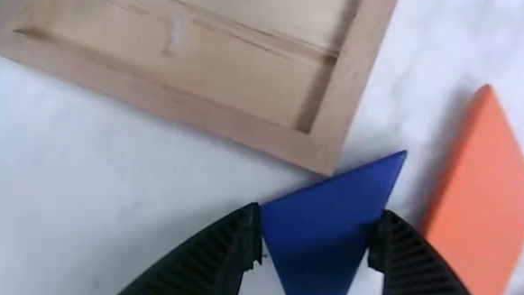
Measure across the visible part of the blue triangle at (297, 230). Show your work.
True size ≈ 3.1 cm
Endpoints: (261, 215), (362, 259)
Apparent size = √((362 - 261)² + (259 - 215)²) = 110 px
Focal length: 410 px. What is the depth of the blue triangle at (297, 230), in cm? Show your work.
Distance from the camera = focal length · true size / apparent size = 410 · 3.1 / 110 = 11.6 cm
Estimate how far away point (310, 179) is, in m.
0.120
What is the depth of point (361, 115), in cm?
11.8
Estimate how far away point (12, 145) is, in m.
0.129
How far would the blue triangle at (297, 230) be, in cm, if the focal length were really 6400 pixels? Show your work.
Distance from the camera = focal length · true size / apparent size = 6400 · 3.1 / 110 = 180.4 cm
